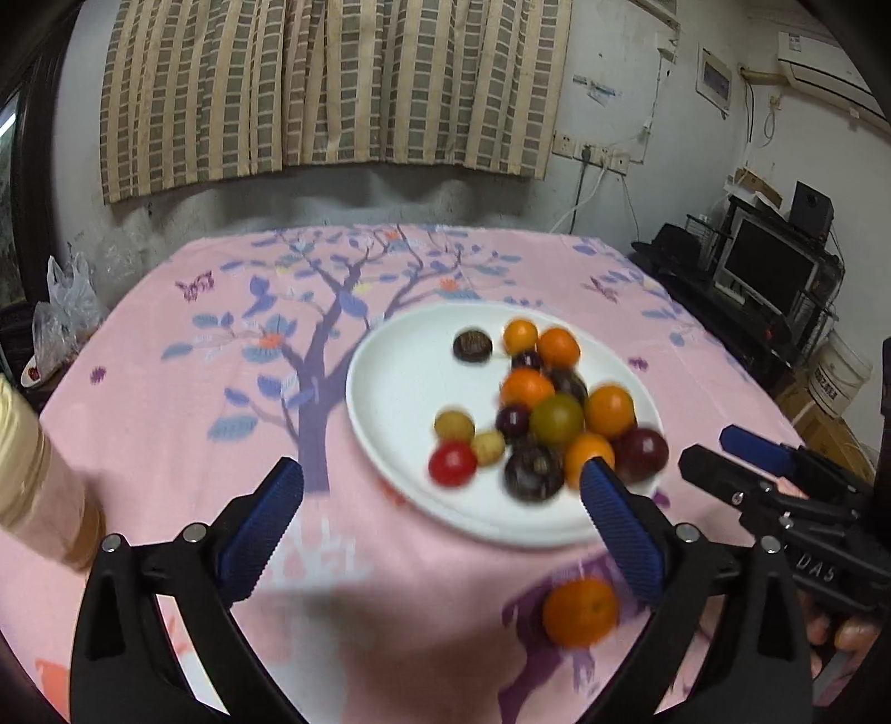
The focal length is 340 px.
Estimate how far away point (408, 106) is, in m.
0.714
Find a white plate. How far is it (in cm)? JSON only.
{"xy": [404, 375], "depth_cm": 28.7}
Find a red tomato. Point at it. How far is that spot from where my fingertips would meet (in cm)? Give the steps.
Where the fingertips would meet: pixel (440, 456), depth ≈ 13.1 cm
Red tomato: pixel (453, 463), depth ≈ 19.9 cm
Forward = object depth - fingertip depth = 19.9 - 13.1 = 6.8 cm
Right of the fingertips ≈ 0.8 cm
Down from the fingertips ≈ 2.3 cm
Straight-line distance = √(forward² + right² + down²) = √(6.8² + 0.8² + 2.3²) = 7.2 cm
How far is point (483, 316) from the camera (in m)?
0.349
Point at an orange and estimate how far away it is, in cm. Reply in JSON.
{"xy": [579, 612], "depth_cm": 13.1}
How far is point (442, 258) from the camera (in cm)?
50.5
